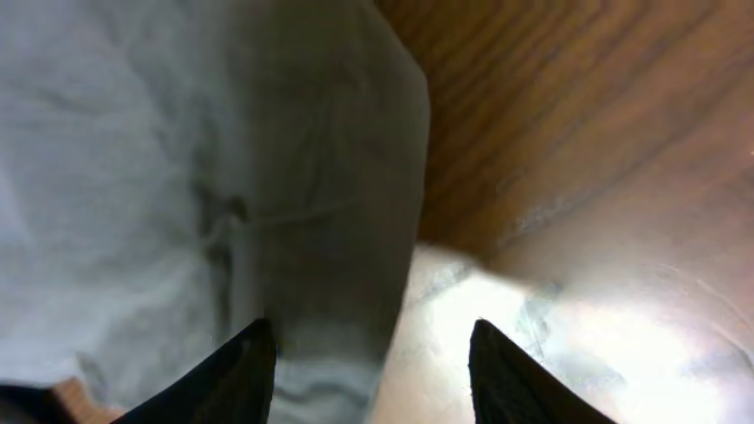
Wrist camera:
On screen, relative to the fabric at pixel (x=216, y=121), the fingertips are lower.
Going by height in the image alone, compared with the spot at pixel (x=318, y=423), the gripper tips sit higher.
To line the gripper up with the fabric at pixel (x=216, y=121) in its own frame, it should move 0.052 m left and 0.045 m up.
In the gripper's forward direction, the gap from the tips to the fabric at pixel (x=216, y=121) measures 0.055 m.
